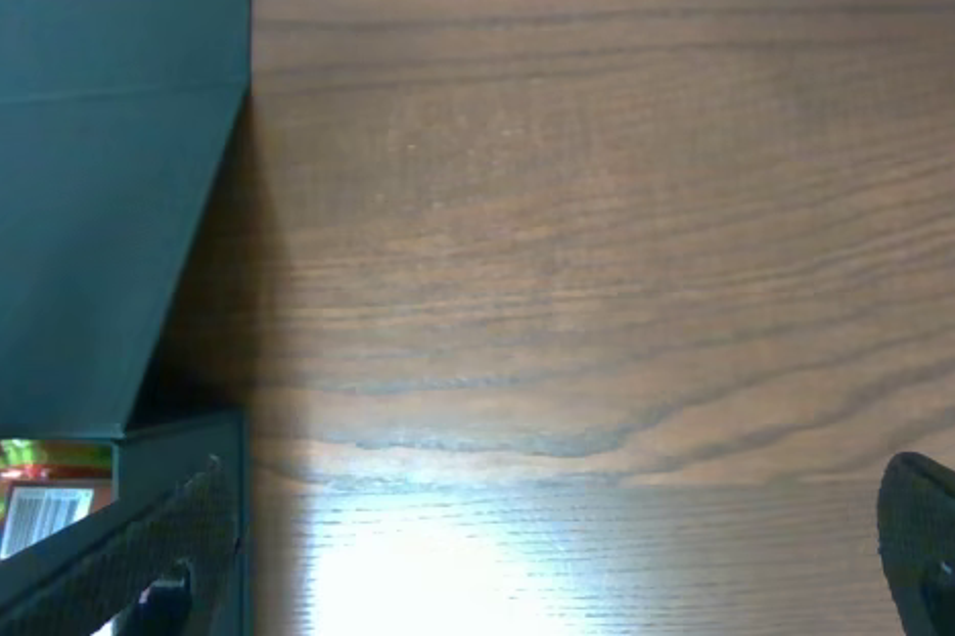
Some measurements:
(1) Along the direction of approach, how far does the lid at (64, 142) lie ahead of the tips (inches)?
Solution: 10.2 inches
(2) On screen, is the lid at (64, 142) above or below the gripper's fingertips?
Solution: Above
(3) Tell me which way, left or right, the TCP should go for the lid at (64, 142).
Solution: Left
